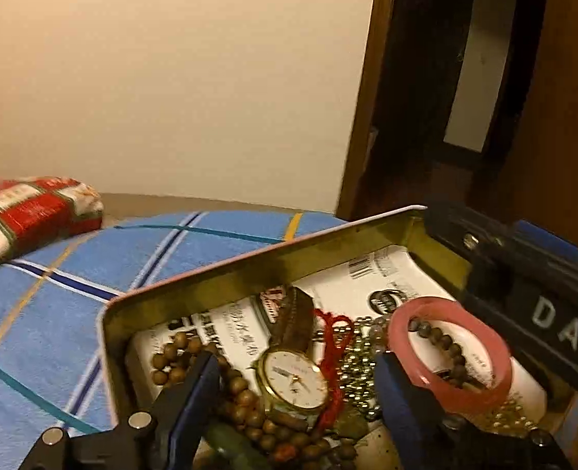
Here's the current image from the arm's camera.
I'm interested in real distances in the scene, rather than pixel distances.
How far are the spot at (x=253, y=330) and the spot at (x=444, y=307) from each other? Reply in plain English.
Answer: Going straight from the spot at (x=253, y=330) to the spot at (x=444, y=307) covers 11.0 cm.
What is the distance between the camera and the spot at (x=332, y=14)? Reply in plain English.
Answer: In this image, the depth of the spot at (x=332, y=14) is roughly 85.5 cm.
How far is the spot at (x=324, y=97) from where the picture was taken? Reply in plain English.
Answer: The spot at (x=324, y=97) is at a depth of 103.3 cm.
which of the spot at (x=500, y=357) and the spot at (x=246, y=55) does the camera see from farther away
Reply in plain English.
Answer: Measured from the camera, the farther of the spot at (x=500, y=357) and the spot at (x=246, y=55) is the spot at (x=246, y=55).
Say the depth of the spot at (x=253, y=330). Reply in plain English.
Answer: As far as I can tell, the spot at (x=253, y=330) is 15.3 cm from the camera.
